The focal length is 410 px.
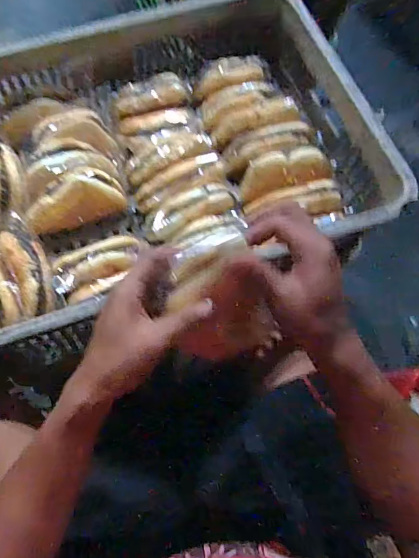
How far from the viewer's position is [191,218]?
582 mm

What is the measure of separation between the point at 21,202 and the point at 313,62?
47.6 centimetres

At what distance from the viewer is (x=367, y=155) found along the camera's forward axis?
0.626 meters

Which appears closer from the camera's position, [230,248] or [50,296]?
[230,248]

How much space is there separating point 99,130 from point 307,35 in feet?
1.105

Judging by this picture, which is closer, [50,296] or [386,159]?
[50,296]

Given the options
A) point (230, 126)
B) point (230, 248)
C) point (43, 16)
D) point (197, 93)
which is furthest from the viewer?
point (43, 16)

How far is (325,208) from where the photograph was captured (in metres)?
0.624

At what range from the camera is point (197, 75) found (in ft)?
2.343

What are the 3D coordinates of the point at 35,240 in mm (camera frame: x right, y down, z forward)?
(-243, -54, 547)

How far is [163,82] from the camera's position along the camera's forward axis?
2.186 feet

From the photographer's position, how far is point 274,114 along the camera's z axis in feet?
2.131

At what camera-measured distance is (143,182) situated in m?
0.624

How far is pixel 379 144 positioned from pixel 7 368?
0.574m

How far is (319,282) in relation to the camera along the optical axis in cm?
34.6

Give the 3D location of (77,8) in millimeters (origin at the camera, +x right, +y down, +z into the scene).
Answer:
(-483, -970, 1496)

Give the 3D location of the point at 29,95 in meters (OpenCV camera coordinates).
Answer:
(-0.278, -0.280, 0.617)

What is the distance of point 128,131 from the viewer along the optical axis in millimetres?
643

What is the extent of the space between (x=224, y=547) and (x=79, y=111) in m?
0.626

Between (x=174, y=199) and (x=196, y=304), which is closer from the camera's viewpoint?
(x=196, y=304)

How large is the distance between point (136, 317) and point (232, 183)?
0.367 m

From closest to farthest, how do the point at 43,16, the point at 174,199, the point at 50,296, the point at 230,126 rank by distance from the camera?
the point at 50,296 → the point at 174,199 → the point at 230,126 → the point at 43,16

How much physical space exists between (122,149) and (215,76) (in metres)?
0.194
